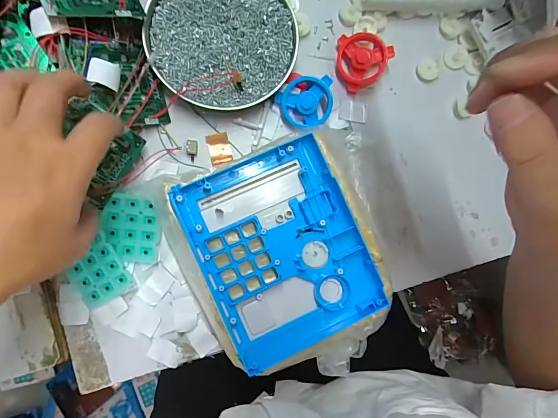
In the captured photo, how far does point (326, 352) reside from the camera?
0.318 m

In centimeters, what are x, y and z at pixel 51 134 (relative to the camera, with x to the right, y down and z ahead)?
(-13.7, -4.5, 21.0)

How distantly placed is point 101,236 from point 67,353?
10.9 centimetres

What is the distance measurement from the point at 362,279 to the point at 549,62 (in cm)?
20.7

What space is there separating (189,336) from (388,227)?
21.6 cm

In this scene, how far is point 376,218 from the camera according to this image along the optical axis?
0.344 meters

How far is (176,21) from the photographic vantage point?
32.3 cm

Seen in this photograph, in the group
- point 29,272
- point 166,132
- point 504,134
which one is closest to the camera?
point 504,134

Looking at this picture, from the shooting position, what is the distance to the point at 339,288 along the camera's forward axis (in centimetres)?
30.9

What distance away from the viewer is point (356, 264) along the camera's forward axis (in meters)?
0.307

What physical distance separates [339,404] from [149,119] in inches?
12.06

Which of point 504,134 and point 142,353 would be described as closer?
point 504,134

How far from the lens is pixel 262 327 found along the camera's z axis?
0.976 ft

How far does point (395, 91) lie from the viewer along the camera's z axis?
1.173 ft

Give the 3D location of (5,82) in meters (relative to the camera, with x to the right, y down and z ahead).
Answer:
(-0.162, -0.075, 0.207)

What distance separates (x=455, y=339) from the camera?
98.6 cm

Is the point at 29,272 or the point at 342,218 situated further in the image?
the point at 342,218

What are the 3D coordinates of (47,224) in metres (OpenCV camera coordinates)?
(-0.131, 0.009, 0.197)

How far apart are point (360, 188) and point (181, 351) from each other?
0.227m

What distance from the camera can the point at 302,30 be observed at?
1.143ft

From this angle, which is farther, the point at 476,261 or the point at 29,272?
the point at 476,261

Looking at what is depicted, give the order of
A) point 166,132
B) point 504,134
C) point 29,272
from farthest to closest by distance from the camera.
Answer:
point 166,132 > point 29,272 > point 504,134

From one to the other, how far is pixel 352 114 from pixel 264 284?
0.625 ft
